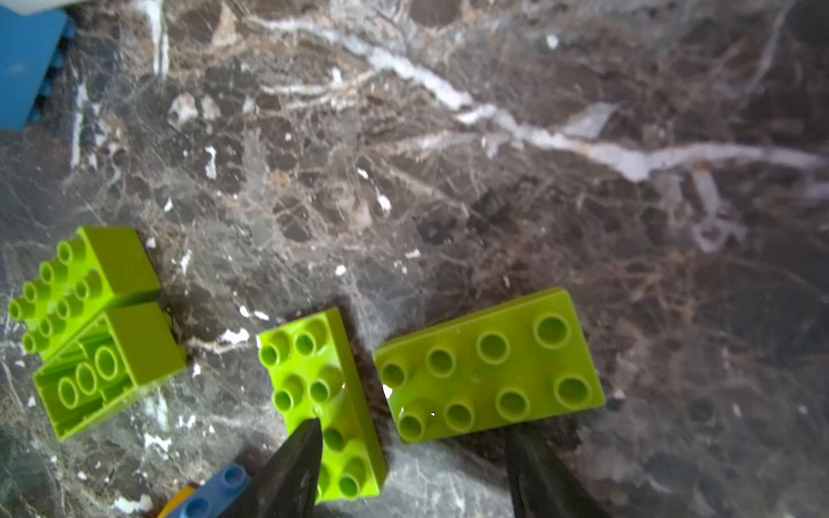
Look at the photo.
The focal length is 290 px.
Q1. Across and up/down, how far is the lime brick seen at (x=499, y=367) from where the TCP is pointing?
A1. right 2.6 cm, then up 2.6 cm

Q2. Q: how far are the fingertips from the blue brick seen at (x=211, y=499)?
A2. 8.8 cm

